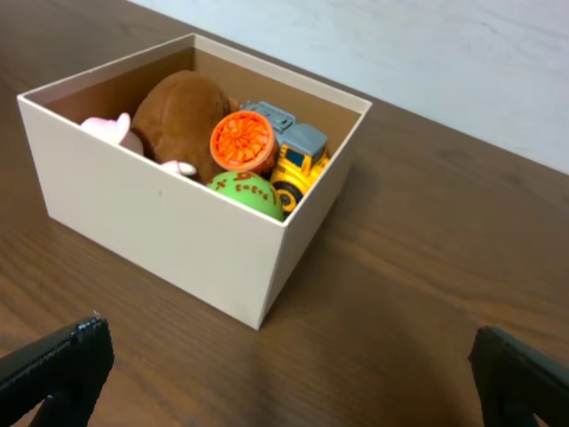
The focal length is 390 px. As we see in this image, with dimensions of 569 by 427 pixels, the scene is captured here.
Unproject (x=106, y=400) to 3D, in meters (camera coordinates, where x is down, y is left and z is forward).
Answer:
(0.105, 0.100, 0.215)

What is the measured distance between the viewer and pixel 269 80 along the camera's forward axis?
0.354 metres

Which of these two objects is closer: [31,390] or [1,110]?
[31,390]

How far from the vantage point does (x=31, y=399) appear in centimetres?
6.8

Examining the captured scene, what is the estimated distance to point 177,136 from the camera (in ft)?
0.973

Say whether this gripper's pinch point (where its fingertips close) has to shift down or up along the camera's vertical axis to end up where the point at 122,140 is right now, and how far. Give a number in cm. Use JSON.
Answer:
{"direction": "up", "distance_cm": 8.5}

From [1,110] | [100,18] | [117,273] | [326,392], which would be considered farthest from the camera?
[100,18]

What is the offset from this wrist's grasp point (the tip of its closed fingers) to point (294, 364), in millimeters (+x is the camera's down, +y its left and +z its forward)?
(65, -6, 158)

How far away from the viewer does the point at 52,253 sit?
278mm

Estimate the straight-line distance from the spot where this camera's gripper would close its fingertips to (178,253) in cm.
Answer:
17.0

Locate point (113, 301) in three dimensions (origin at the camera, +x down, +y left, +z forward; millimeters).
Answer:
(60, 116, 260)

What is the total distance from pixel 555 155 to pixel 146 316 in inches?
22.29

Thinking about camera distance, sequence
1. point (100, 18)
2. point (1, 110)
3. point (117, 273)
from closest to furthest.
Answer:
point (117, 273) < point (1, 110) < point (100, 18)

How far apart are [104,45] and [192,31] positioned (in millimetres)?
162

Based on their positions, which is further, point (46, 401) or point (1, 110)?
point (1, 110)

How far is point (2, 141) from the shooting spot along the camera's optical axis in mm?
353

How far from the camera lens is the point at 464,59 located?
516 millimetres

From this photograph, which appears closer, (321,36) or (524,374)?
(524,374)

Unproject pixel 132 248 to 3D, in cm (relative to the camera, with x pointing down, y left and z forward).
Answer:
(2.5, 10.8, 27.4)

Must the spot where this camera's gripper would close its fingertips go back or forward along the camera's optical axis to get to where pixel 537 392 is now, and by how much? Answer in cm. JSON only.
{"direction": "back", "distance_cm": 2.3}

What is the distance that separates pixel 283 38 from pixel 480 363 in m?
0.609

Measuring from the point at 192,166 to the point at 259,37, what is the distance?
414 millimetres

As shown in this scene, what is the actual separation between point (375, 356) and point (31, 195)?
0.297 m

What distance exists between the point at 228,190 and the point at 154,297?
0.091 m

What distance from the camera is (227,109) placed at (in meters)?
0.343

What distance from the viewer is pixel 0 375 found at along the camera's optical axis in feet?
0.220

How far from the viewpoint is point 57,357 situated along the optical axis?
0.253 ft
